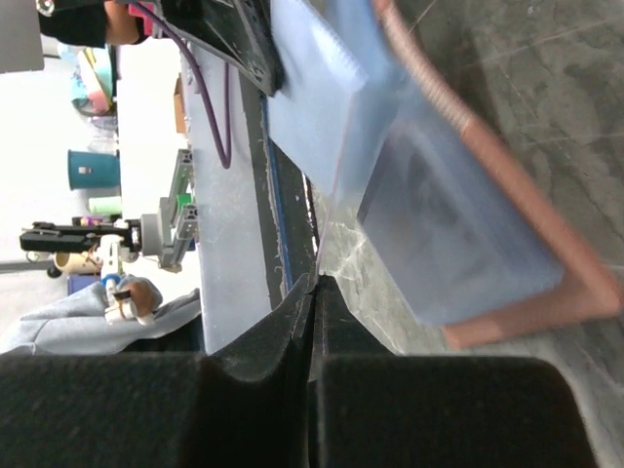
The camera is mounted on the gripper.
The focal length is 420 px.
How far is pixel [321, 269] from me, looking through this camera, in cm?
It's about 31.9 centimeters away.
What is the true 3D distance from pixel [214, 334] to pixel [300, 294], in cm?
62.3 centimeters or so.
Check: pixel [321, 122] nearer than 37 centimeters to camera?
yes
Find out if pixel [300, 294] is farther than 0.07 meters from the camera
yes
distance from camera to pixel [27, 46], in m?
It's about 0.931 meters away.
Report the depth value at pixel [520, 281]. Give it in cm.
Its depth is about 14.6 centimeters.
